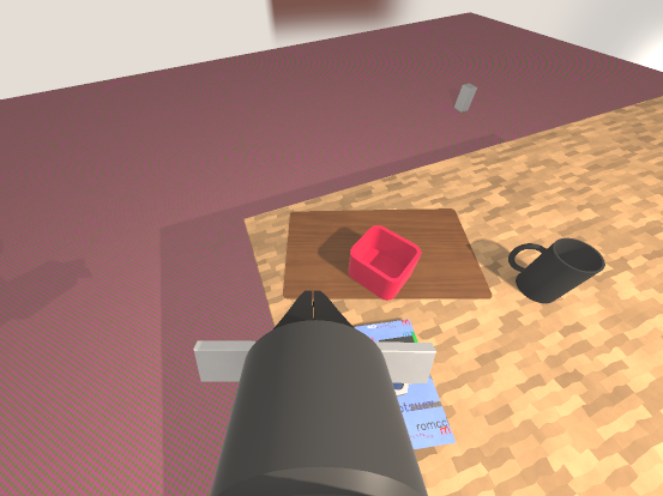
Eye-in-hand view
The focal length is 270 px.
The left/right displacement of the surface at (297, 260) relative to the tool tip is 0.024 m left.
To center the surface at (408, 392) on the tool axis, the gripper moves 0.146 m right and 0.264 m down.
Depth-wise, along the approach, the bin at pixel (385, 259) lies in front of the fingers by 0.338 m.
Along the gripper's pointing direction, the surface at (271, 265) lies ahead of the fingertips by 0.343 m.
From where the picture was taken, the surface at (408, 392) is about 0.393 m away.
